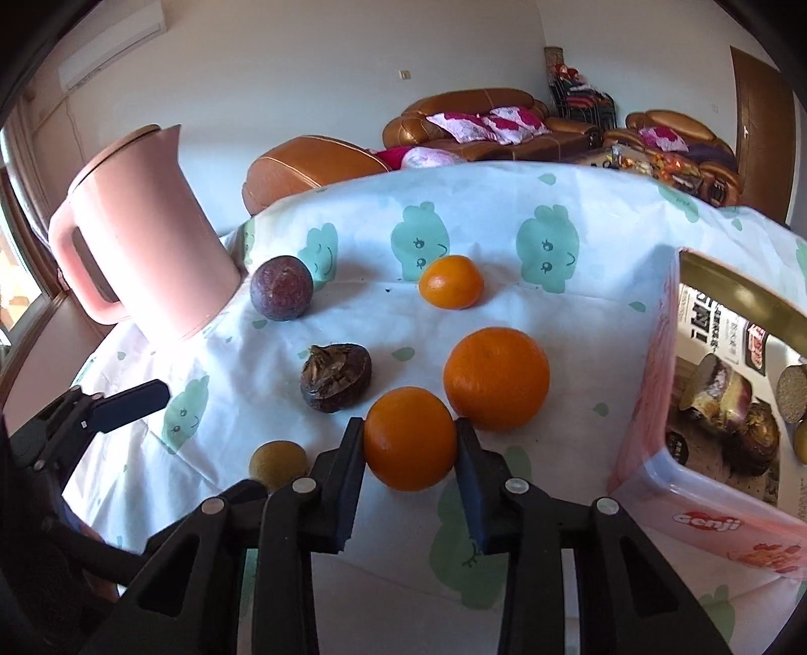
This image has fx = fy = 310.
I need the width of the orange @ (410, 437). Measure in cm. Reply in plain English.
3.2cm, roughly.

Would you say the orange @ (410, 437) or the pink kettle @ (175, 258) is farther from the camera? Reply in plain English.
The pink kettle.

